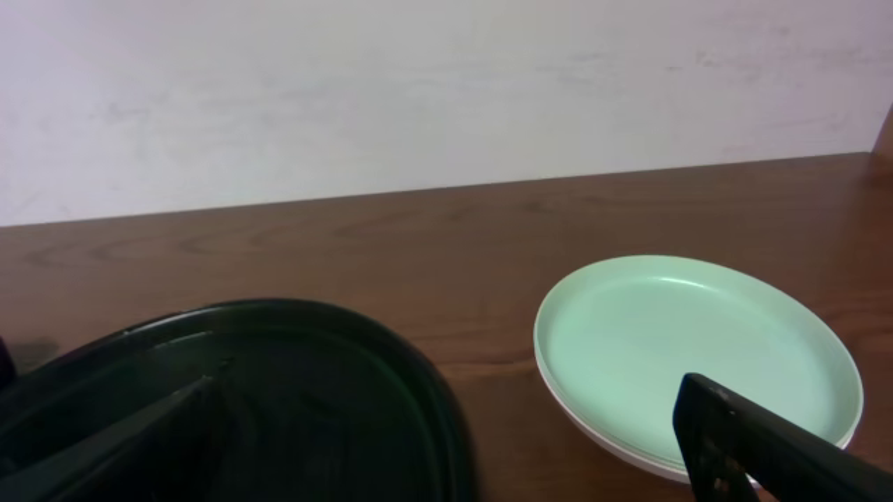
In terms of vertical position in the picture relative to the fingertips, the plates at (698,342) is further up.
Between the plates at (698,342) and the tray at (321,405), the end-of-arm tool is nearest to the tray.
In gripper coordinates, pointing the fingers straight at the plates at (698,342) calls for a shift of 182 mm to the right and 123 mm down.
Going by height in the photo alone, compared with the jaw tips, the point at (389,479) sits lower.
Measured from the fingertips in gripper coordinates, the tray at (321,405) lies 84 mm to the left, 156 mm down and 166 mm forward.
